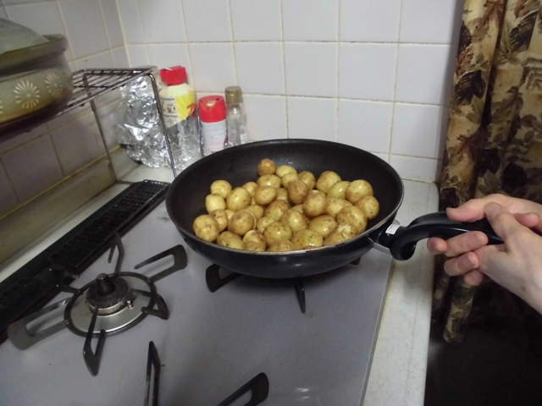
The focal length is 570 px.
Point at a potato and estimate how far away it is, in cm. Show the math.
Pixel: (352, 217)
Edge pixels: (339, 211), (366, 224)
Size in the image = sqrt((366 - 339)**2 + (224 - 211)**2) = 30 px
True size ~ 3.5 cm
Distance from the camera = focal length * true size / size in the image = 570 * 3.5 / 30 = 66.5 cm
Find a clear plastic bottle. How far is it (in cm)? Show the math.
Pixel: (235, 117)
Edge pixels: (233, 86), (238, 145)
Size in the image = sqrt((238 - 233)**2 + (145 - 86)**2) = 59 px
True size ~ 9.4 cm
Distance from the camera = focal length * true size / size in the image = 570 * 9.4 / 59 = 90.8 cm
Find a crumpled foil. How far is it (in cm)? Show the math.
Pixel: (151, 130)
Edge pixels: (119, 89), (188, 165)
Size in the image = sqrt((188 - 119)**2 + (165 - 89)**2) = 103 px
True size ~ 16.8 cm
Distance from the camera = focal length * true size / size in the image = 570 * 16.8 / 103 = 93.0 cm
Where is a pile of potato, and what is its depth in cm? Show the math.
Pixel: (286, 210)
Edge pixels: (195, 220), (378, 203)
Size in the image = sqrt((378 - 195)**2 + (220 - 203)**2) = 184 px
True size ~ 22.3 cm
Distance from the camera = focal length * true size / size in the image = 570 * 22.3 / 184 = 69.1 cm
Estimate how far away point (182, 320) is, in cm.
63.1
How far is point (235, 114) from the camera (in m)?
0.906
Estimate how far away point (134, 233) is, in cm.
78.2
